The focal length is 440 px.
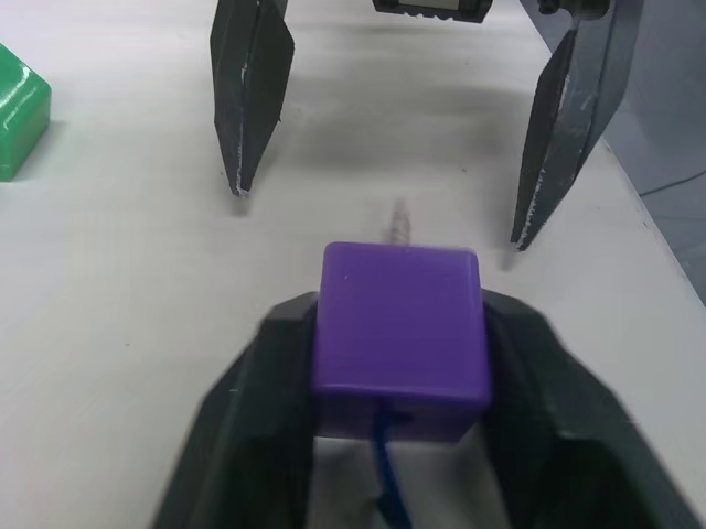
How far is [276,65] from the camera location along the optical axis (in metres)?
0.13

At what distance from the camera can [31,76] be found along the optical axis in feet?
0.44

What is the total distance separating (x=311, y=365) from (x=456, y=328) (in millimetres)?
25

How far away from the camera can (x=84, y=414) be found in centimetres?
9.3

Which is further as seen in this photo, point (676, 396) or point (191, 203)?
point (191, 203)

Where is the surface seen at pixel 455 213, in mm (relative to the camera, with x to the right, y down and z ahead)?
(30, -14, 127)

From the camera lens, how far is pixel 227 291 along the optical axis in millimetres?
113

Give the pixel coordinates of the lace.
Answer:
(387,485)

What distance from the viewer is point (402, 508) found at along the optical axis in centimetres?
7.8

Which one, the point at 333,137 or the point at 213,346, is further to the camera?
the point at 333,137

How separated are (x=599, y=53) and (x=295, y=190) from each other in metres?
0.09

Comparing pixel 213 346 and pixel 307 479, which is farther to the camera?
pixel 213 346

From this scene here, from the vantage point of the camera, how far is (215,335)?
0.10m

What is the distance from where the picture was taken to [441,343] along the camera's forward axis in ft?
0.24

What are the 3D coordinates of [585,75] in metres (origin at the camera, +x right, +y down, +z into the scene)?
(0.052, -0.042, 0.097)

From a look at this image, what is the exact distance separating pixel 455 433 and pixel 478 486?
0.042 ft

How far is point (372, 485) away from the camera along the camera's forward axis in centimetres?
8.3

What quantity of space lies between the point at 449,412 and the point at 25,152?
14.8cm
